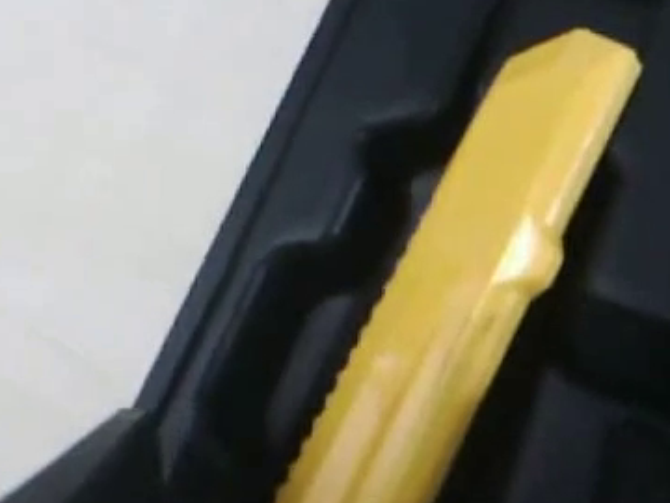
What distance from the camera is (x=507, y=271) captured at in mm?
121

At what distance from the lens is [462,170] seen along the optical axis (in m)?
0.13

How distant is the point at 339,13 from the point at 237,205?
35mm

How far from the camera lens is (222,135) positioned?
0.582ft

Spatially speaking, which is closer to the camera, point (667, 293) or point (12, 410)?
point (667, 293)

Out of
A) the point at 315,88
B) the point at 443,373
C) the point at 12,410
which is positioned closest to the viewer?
the point at 443,373

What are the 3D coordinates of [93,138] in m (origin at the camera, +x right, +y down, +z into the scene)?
(-0.048, -0.023, 0.186)

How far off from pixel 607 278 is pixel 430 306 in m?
0.03

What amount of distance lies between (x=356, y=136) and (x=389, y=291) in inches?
0.97

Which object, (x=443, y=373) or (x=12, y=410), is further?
(x=12, y=410)

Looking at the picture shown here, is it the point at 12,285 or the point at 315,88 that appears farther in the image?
the point at 12,285

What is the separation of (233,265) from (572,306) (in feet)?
0.16

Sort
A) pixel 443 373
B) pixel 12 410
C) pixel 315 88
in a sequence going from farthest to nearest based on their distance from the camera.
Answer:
pixel 12 410
pixel 315 88
pixel 443 373

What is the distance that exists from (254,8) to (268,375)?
0.08 metres

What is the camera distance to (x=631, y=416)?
0.13 metres

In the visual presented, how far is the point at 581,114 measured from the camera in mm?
126

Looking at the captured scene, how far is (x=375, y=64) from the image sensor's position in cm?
14.2

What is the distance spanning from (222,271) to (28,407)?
5.9 cm

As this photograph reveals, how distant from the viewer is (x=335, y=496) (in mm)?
120

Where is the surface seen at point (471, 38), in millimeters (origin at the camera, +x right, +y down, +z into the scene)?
(21, -33, 141)

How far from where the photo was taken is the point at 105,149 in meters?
0.18

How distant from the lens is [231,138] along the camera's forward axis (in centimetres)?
17.6

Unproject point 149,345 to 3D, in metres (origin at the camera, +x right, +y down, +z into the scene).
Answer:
(-0.034, 0.017, 0.168)
